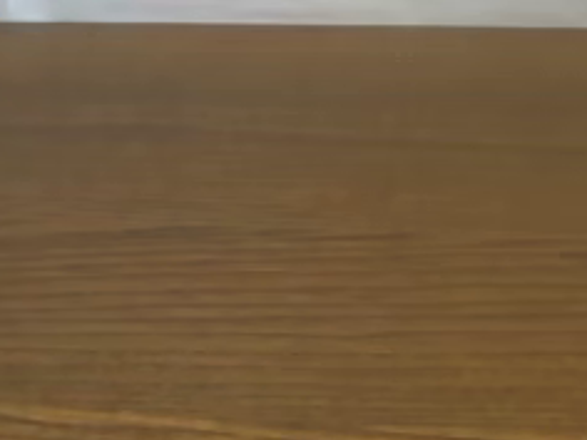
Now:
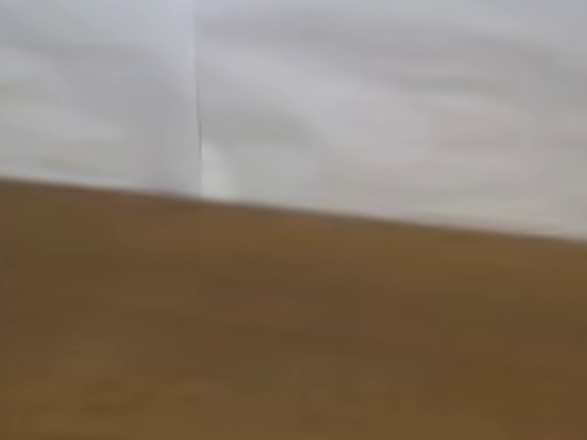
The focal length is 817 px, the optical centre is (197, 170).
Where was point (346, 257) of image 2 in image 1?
[171, 55]
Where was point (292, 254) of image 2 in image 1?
[109, 58]
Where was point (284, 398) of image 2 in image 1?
[99, 184]
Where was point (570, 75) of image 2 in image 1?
out of view
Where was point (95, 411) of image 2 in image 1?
out of view
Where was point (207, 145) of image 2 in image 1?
out of view
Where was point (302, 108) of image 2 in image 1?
out of view
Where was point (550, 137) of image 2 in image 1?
out of view
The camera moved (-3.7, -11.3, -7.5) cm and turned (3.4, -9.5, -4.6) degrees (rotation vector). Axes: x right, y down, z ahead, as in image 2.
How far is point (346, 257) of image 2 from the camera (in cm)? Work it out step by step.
Same point in image 1: (171, 55)
Lens distortion: small
Without the rotation = (171, 55) rotated by (-3.4, 9.5, 4.6) degrees = (314, 107)
Shift in y = 107 - 257 = -150 px
Pixels from centre = 107 - 170 = -63 px
Depth = (focal length * move down - pixels from centre * move ahead) / shift = (817 * (-11.3) - (-63) * (-7.5)) / (-150) = (-9232.1 - 472.5) / (-150) = -9704.6 / (-150) = 64.7 cm
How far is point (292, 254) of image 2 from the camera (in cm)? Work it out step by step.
Same point in image 1: (109, 58)
Lens distortion: small
Without the rotation = (109, 58) rotated by (-3.4, 9.5, 4.6) degrees = (252, 106)
Shift in y = 106 - 254 = -148 px
Pixels from centre = 106 - 170 = -64 px
Depth = (focal length * move down - pixels from centre * move ahead) / shift = (817 * (-11.3) - (-64) * (-7.5)) / (-148) = (-9232.1 - 480) / (-148) = -9712.1 / (-148) = 65.6 cm
